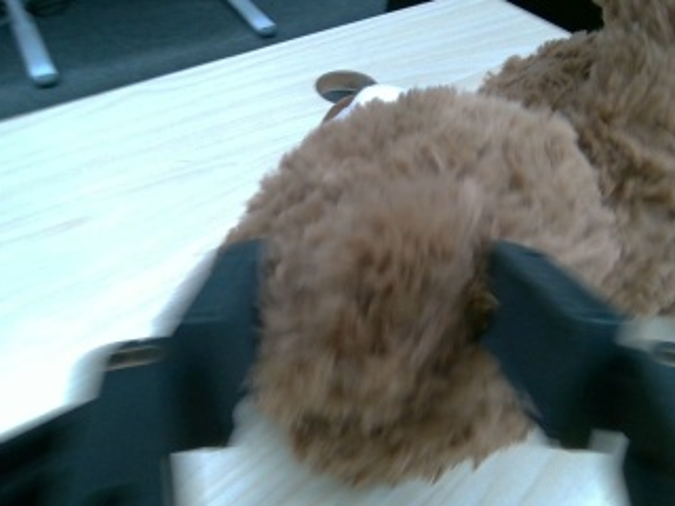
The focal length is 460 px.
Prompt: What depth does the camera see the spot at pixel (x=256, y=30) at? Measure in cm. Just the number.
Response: 172.7

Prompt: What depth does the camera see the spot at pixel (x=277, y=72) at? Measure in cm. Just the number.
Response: 36.1

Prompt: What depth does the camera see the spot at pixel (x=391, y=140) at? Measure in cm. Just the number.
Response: 11.9

